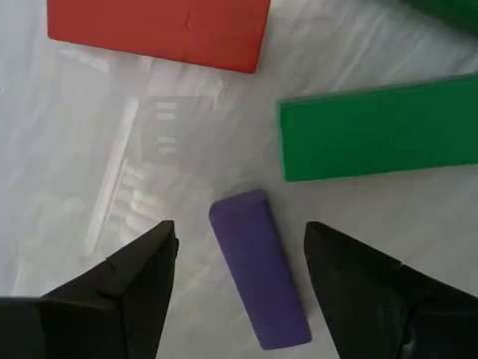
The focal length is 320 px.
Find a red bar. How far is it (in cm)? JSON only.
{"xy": [159, 29], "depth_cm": 11.0}
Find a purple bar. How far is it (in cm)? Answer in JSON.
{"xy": [259, 269], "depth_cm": 14.1}
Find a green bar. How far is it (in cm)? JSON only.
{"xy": [398, 126], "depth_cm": 11.2}
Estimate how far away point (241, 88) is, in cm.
12.9
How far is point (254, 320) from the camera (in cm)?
15.0
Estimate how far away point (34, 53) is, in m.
0.133
